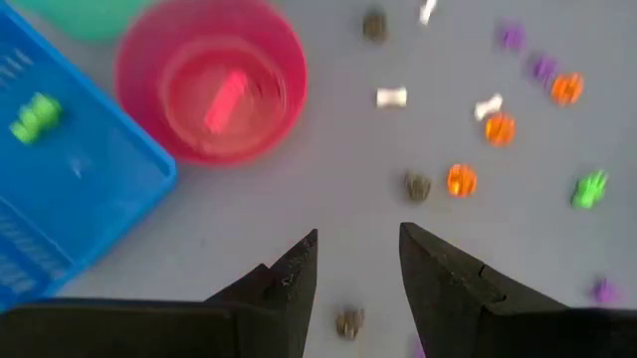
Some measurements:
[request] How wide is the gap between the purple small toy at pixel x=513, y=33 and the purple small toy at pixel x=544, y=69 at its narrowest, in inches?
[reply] 0.7
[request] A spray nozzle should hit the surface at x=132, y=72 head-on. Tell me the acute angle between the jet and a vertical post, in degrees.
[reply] 77
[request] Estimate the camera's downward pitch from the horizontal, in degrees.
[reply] 79
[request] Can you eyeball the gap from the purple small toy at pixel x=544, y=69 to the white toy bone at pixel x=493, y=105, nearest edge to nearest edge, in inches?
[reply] 1.6
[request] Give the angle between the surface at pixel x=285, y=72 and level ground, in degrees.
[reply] 68
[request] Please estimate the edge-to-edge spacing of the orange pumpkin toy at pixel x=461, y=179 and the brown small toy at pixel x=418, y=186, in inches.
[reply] 0.6
